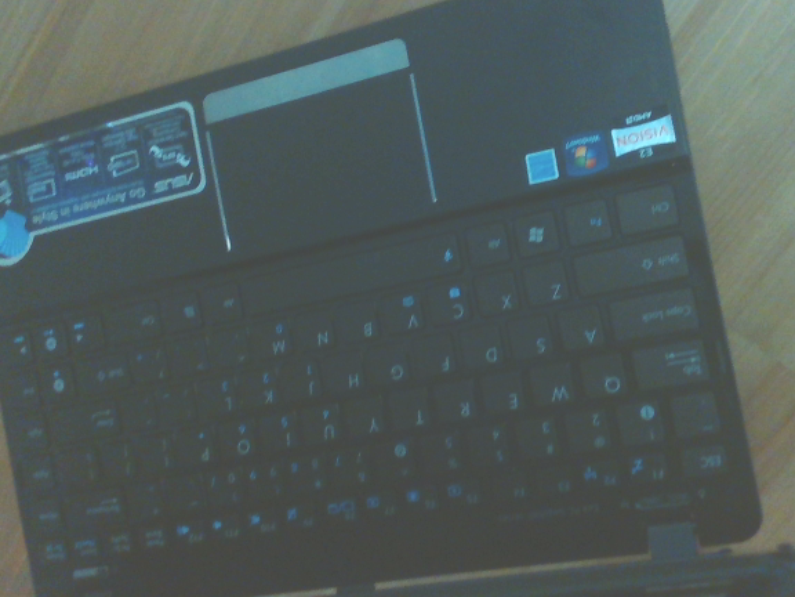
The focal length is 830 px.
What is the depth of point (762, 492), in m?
0.302
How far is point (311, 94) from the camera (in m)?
0.317
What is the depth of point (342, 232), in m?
0.315
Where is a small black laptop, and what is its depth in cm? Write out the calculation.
Position in the image: (360, 307)
Edge pixels: (13, 463), (711, 271)
Size in the image = sqrt((711 - 13)**2 + (463 - 271)**2) = 724 px
Real size ~ 29.4 cm
Depth = focal length * real size / size in the image = 830 * 29.4 / 724 = 33.7 cm
